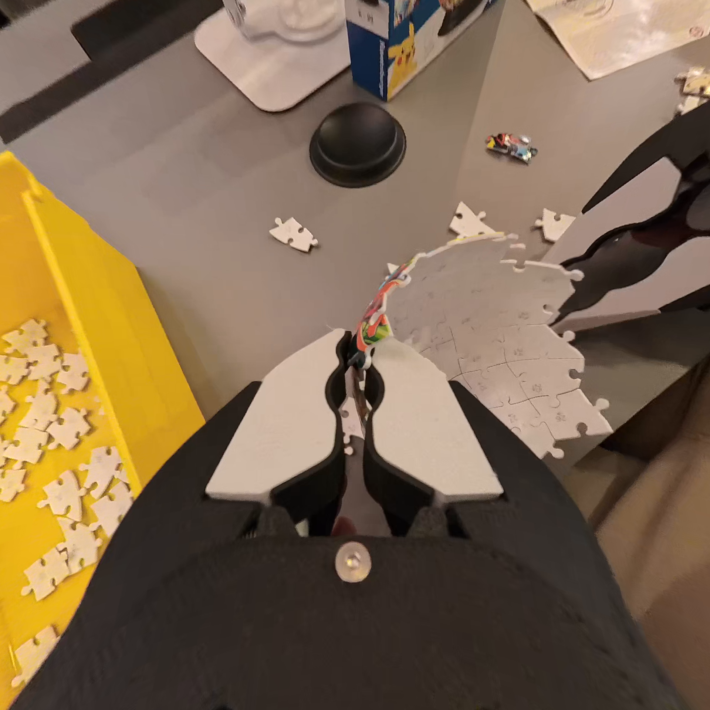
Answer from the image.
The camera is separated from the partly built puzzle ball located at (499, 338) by 17.2 centimetres.
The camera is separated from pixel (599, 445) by 29.7 centimetres.
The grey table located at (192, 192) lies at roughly 28.7 centimetres from the camera.
